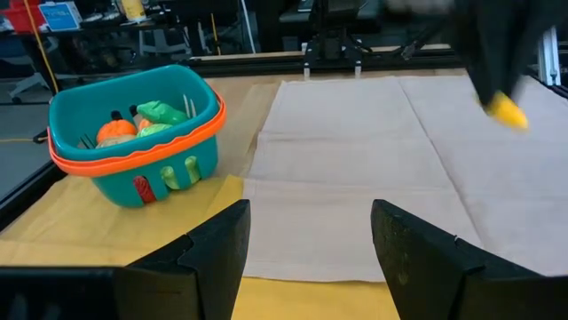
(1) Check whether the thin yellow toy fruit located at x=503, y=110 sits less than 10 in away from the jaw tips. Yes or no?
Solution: yes
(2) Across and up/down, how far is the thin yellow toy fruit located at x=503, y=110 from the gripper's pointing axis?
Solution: right by 5.6 in / up by 0.9 in
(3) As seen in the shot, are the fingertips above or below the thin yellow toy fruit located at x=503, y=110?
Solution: below
